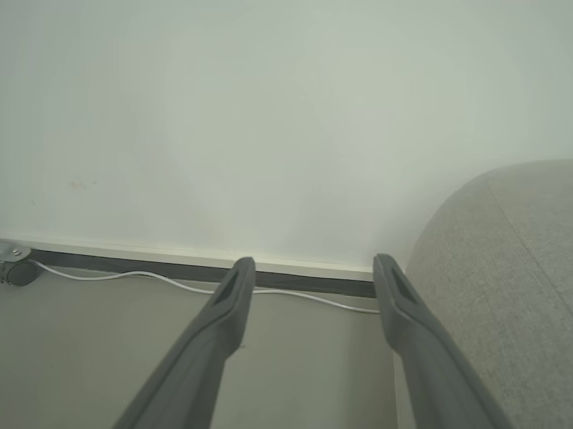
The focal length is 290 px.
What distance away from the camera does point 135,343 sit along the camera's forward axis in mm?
509

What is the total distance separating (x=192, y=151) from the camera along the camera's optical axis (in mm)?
471

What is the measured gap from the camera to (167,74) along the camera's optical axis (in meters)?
0.413

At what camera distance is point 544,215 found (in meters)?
0.171

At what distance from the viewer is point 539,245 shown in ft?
0.512

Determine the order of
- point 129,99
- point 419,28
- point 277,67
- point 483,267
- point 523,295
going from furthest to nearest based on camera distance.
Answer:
1. point 129,99
2. point 277,67
3. point 419,28
4. point 483,267
5. point 523,295

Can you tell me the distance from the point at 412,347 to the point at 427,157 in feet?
1.247

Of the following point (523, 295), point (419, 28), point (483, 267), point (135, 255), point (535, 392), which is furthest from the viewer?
point (135, 255)

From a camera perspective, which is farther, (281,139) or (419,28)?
(281,139)

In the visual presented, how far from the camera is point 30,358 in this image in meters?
0.497

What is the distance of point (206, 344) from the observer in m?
0.073

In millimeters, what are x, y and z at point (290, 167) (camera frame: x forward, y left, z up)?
(450, -5, 71)

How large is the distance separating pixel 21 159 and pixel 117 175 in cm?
19.1

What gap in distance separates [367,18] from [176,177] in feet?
1.168

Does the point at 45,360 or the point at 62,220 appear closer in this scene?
the point at 45,360

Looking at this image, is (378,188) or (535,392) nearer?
(535,392)

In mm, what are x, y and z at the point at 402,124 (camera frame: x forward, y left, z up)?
(381, -150, 116)

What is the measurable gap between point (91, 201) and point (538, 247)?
0.665 m

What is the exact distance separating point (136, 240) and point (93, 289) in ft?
0.475

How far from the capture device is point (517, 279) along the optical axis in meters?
0.151

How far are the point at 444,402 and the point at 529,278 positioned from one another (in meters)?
0.134

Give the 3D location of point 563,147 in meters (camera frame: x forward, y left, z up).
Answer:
(0.349, -0.352, 0.087)

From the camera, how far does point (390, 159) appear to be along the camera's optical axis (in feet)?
1.346
